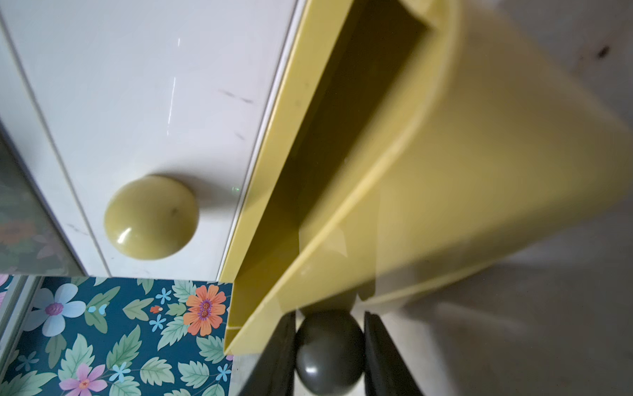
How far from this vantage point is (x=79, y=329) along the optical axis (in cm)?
50.7

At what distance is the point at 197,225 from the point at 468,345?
0.352 ft

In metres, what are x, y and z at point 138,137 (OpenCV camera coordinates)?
(-0.057, -0.018, 0.077)

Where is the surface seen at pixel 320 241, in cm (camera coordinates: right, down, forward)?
(0.1, 0.9, 5.4)

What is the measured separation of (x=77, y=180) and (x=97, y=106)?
0.113 ft

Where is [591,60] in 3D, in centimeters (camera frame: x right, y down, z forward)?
(7.8, -3.6, 6.3)

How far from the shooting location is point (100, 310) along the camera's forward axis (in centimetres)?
52.8

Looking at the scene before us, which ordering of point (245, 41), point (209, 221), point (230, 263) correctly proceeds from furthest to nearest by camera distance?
point (230, 263) > point (209, 221) > point (245, 41)

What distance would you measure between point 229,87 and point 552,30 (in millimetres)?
104

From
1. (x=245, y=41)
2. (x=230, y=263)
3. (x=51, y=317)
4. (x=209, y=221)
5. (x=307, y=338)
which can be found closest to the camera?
(x=245, y=41)

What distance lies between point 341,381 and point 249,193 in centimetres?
7.2

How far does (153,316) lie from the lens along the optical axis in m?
0.562

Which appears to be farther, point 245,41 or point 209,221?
point 209,221

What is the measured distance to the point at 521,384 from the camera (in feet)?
0.218

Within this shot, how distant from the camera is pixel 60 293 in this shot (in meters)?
0.508

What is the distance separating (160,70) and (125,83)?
0.035 feet

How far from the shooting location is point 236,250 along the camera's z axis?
5.51 inches

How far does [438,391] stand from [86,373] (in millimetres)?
700

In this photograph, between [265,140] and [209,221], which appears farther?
[209,221]

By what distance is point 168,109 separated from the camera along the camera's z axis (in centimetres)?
7.1

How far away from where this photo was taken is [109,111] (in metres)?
0.069

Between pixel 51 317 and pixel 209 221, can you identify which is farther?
pixel 51 317

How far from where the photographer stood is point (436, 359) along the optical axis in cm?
9.1
